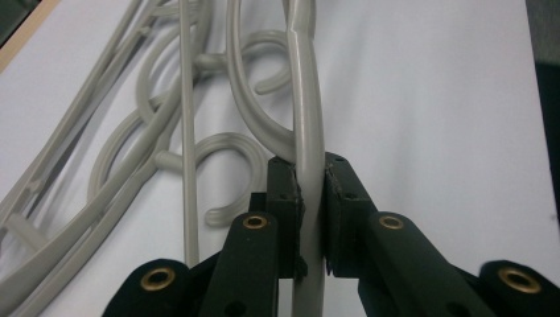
Of the spot at pixel (202, 102) and the white mat @ (448, 132), the one in front from the camera's view is the white mat @ (448, 132).
Between the spot at pixel (370, 81) and the spot at pixel (312, 159), the more distant from the lens is the spot at pixel (370, 81).
Between the spot at pixel (16, 17) and the spot at pixel (119, 238), the greater distance from the camera belongs to the spot at pixel (16, 17).
The real-world distance between the spot at pixel (119, 238) and the white mat @ (448, 132) is approximately 221 mm.
The straight-line distance between the spot at pixel (105, 263) and the spot at pixel (175, 213) is 56 mm.
The camera sees the spot at pixel (175, 213) at a depth of 191 mm.
In this image, the depth of the spot at pixel (105, 263) is roughly 187 mm.
